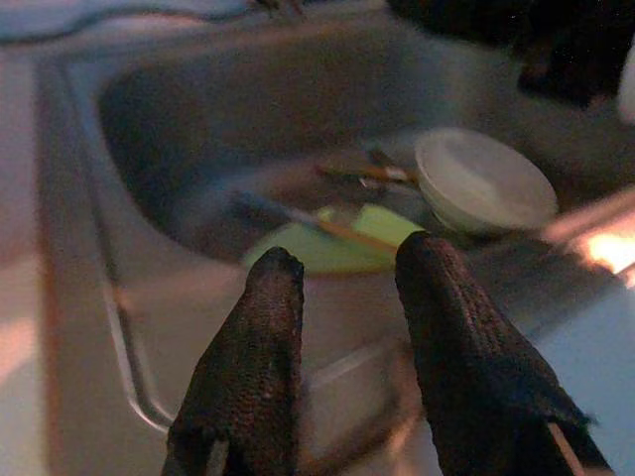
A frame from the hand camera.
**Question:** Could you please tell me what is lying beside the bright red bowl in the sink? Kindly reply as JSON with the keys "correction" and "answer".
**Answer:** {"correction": "The bowl in the sink is whitish, not bright red.", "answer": "A yellow-green item and some long, thin utensils are lying beside it."}

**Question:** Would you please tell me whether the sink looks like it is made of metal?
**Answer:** Yes, the sink has a grey, metallic look.

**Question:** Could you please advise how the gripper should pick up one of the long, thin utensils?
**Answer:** Please close the two fingers gently across its narrow handle, then lift it slowly so that it doesn't snag on the things around it.

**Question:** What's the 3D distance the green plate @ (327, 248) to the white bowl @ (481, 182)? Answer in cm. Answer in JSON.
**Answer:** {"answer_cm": 19.6}

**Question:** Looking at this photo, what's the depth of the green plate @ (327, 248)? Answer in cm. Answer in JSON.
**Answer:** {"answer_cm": 41.6}

